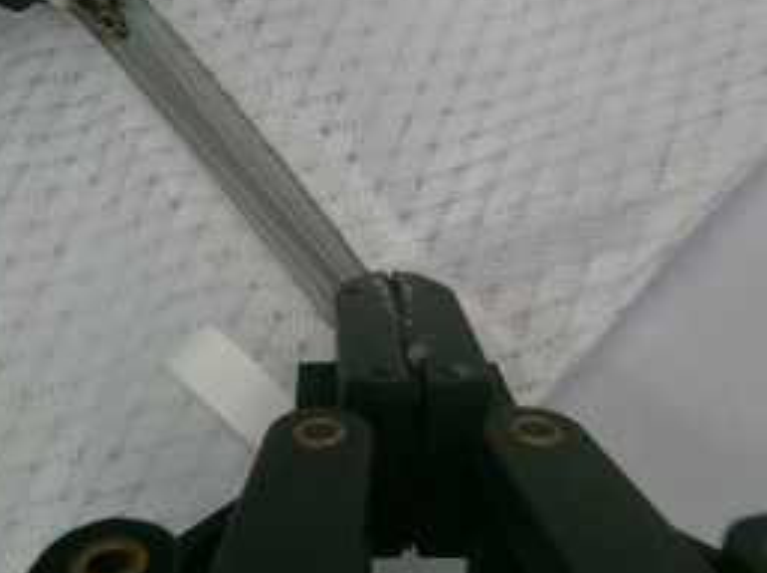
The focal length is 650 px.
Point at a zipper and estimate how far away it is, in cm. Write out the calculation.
Pixel: (228, 144)
Endpoints: (194, 152), (243, 112)
Span in pixels = √((243 - 194)² + (152 - 112)²) = 63 px
Actual span ≈ 1.2 cm
Distance = focal length × actual span / span in pixels = 650 × 1.2 / 63 = 12.4 cm
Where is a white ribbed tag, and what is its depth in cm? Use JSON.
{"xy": [228, 386], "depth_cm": 9.8}
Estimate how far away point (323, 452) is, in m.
0.07
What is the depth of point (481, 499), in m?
0.07
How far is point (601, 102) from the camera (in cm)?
11.8
